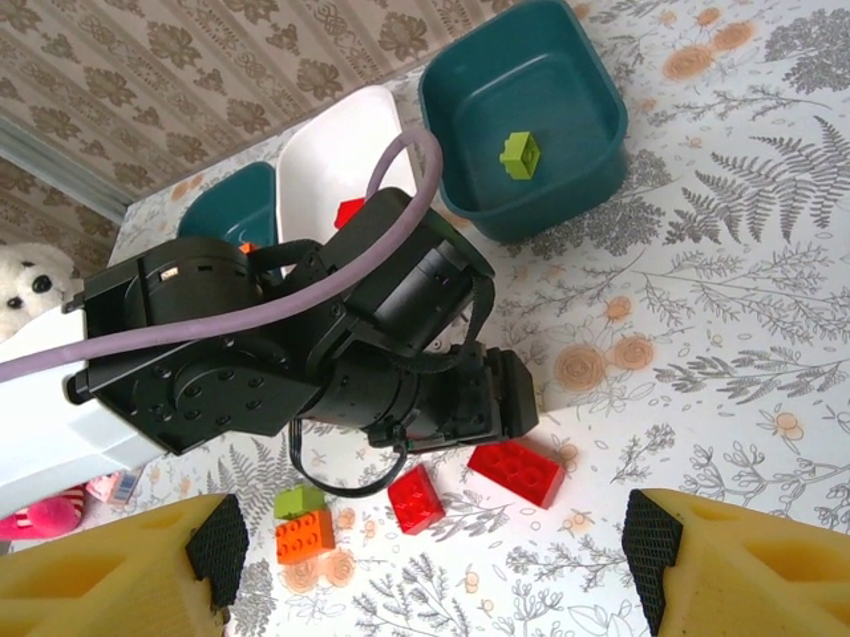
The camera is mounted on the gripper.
Using column numbers that increase to the right, is the column of the green brick at 521,155 the bigger number compared with the orange brick at 306,538?
yes

Which way could the orange brick at 306,538 slide in the image and risk hitting the green brick at 521,155, left or right?
right

Printing this photo line by line beginning at the top, would the green brick at 521,155 start printing earlier than the orange brick at 306,538?
yes

A scanner reads this picture one horizontal line at a time, beginning with the top line. Which of the orange brick at 306,538 or the green brick at 521,155 does it reach first?
the green brick

